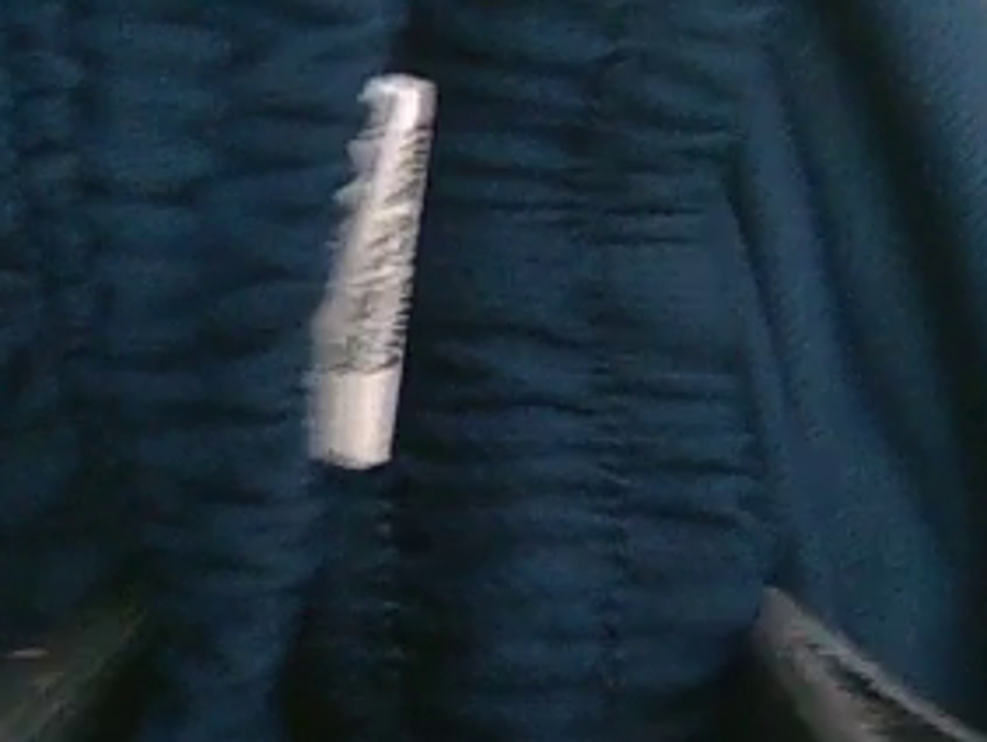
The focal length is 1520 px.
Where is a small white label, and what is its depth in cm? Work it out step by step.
Position in the image: (365, 313)
Edges: (344, 467), (391, 78)
Size in the image = sqrt((391 - 344)^2 + (467 - 78)^2) = 392 px
Physical size ≈ 3.0 cm
Depth = focal length * physical size / size in the image = 1520 * 3.0 / 392 = 11.6 cm
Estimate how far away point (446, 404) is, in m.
0.121
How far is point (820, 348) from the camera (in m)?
0.135
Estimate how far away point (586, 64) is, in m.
0.117
